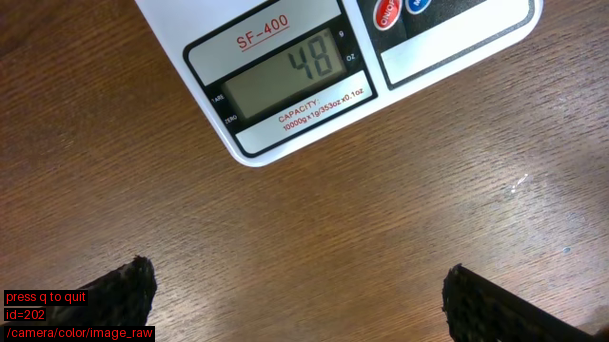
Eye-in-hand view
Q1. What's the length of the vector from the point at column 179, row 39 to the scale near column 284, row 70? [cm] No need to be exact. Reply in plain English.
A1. 4 cm

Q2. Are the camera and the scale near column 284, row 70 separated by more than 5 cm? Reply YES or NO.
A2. YES

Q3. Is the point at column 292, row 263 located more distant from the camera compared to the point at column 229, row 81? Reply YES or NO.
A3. YES

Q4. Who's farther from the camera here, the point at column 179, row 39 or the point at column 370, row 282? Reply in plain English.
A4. I think the point at column 370, row 282.

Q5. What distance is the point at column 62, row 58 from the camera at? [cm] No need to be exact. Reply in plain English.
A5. I'd say 15 cm.

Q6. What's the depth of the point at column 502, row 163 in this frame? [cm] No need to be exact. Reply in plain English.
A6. The camera is 17 cm from the point at column 502, row 163.

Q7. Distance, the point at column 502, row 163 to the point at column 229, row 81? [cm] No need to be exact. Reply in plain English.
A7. About 15 cm.

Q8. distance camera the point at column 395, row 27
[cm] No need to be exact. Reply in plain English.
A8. I'd say 13 cm.

